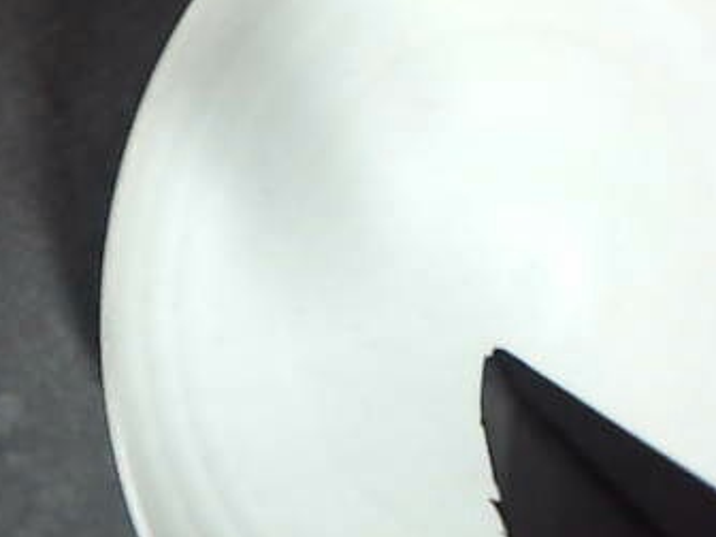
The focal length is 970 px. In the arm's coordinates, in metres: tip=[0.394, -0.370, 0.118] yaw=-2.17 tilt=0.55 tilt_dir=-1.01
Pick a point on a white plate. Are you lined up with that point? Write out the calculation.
White plate: at (538, 84)
Spot straight below the gripper: (164, 350)
Offset right in the picture ~ 0.090 m
Offset up in the picture ~ 0.059 m
Picture right, in the arm's axes = (cos(yaw), sin(yaw)) = (cos(-2.17), sin(-2.17)) = (-0.564, -0.826)
Picture up, in the arm's axes = (-sin(yaw), cos(yaw)) = (0.826, -0.564)
Move = offset right * picture right + offset up * picture up = 0.090 * (-0.564, -0.826) + 0.059 * (0.826, -0.564) = (-0.002, -0.108) m
New position = tip + move = (0.394, -0.370) + (-0.002, -0.108) = (0.392, -0.478) m
Distance to move = sqrt((-0.002)**2 + (-0.108)**2) = 0.108 m
Lined up (within 0.02 m)? 0.108 >= 0.02, so no
